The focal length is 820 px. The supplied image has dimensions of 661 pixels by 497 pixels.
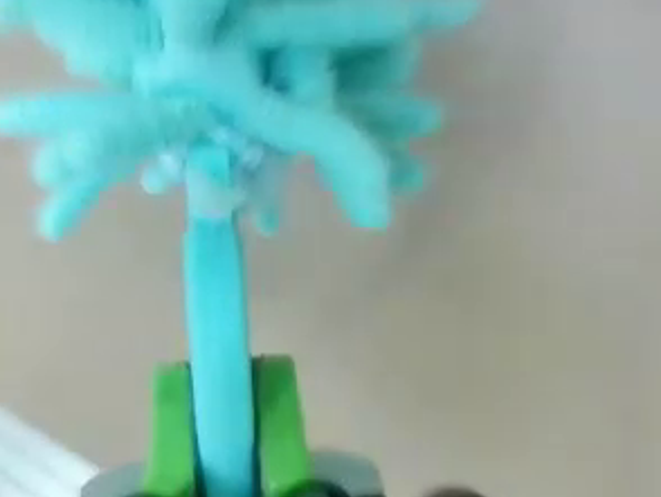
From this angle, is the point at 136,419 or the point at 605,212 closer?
the point at 605,212

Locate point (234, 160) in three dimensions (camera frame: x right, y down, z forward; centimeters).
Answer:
(-1.4, -1.3, 12.3)

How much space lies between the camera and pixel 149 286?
1.359 ft

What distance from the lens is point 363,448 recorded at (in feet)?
1.32

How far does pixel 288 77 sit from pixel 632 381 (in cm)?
29.1

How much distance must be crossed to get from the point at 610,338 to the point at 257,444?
0.895 feet

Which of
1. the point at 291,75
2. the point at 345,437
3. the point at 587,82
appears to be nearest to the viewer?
the point at 291,75

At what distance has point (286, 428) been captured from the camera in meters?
0.12

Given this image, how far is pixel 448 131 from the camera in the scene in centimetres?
35.5

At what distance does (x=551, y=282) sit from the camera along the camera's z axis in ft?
1.18

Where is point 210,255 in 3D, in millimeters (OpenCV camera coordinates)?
(-18, 1, 126)

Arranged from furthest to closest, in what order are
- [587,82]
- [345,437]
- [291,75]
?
[345,437] > [587,82] > [291,75]

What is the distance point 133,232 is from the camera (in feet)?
1.34

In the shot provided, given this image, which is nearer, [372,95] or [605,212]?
[372,95]

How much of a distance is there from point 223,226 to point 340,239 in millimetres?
255

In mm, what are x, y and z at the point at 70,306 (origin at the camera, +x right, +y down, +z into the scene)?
(-141, 33, 431)

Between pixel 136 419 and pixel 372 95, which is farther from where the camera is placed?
pixel 136 419

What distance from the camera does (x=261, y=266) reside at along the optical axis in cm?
39.3

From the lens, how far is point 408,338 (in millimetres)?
383

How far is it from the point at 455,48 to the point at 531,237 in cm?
8.8

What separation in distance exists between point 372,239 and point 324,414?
0.307 feet

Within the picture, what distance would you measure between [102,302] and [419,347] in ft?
0.56

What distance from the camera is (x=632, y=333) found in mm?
354
